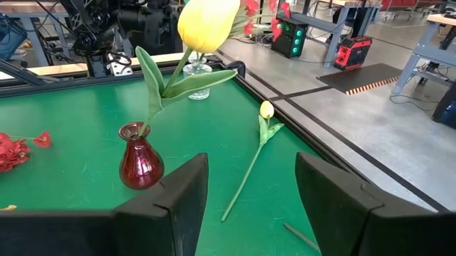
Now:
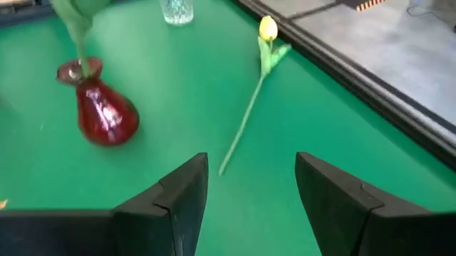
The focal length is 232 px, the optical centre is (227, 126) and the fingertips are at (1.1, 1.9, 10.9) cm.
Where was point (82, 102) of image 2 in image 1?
[128, 153]
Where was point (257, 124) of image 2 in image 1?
[255, 183]
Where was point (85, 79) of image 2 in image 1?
[137, 136]
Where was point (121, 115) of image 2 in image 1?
[152, 166]
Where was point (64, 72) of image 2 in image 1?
[122, 130]
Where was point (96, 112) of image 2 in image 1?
[136, 161]
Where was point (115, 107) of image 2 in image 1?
[149, 159]
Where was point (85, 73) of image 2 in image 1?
[140, 133]
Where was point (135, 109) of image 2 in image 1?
[162, 162]
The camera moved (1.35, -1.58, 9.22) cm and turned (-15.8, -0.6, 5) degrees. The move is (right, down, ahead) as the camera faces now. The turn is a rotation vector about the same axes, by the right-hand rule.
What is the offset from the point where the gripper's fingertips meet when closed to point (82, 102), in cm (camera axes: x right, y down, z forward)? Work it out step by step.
Same point in image 1: (128, 153)
Lens distortion: small
With the camera's turn undone = (128, 153) rotated by (15.8, 0.6, -5) degrees = (131, 97)
Shift in x = 131 − 82 = 49 px
Pixels from centre = 131 − 227 = -96 px
Depth = (focal length × move right − pixels from centre × move ahead) / shift = (232 × 1.35 − (-96) × 9.22) / 49 = (313.2 − (-885.12)) / 49 = 1198.32 / 49 = 24.5 cm
Right of the camera = (x − centre x) × depth / focal length = (82 − 227) × 24.5 / 232 = -15.3 cm
Down from the camera = (y − centre y) × depth / focal length = (102 − 126) × 24.5 / 232 = -2.5 cm
Offset = (right, down, depth) − fingertips = (-15.3, -2.5, 24.5) − (1.1, 1.9, 10.9) = (-16.4, -4.4, 13.6) cm
Between the fingers? no
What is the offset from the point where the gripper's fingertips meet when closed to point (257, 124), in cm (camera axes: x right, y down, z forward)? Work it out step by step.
Same point in image 1: (255, 183)
Lens distortion: small
With the camera's turn undone = (255, 183) rotated by (15.8, 0.6, -5) degrees = (259, 115)
Shift in y = 115 − 124 = -9 px, too small to triangulate
Depth ≈ 31.1 cm
Right of the camera = (x − centre x) × depth / focal length = (257 − 227) × 31.1 / 232 = 4.0 cm
Down from the camera = (y − centre y) × depth / focal length = (124 − 126) × 31.1 / 232 = -0.3 cm
Offset = (right, down, depth) − fingertips = (4.0, -0.3, 31.1) − (1.1, 1.9, 10.9) = (2.9, -2.2, 20.2) cm
Between the fingers? no
